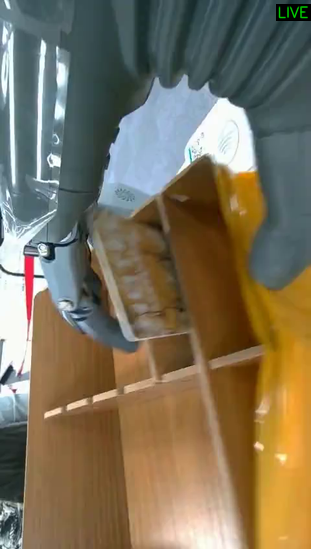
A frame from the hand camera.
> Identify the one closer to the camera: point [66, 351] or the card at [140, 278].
the card at [140, 278]
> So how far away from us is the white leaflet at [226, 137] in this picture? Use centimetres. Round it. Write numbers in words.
eighteen centimetres
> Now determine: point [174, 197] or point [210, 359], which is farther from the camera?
point [174, 197]
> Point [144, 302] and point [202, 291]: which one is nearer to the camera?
point [144, 302]
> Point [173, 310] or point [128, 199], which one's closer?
point [173, 310]
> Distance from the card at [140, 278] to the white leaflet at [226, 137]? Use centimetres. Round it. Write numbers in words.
thirteen centimetres
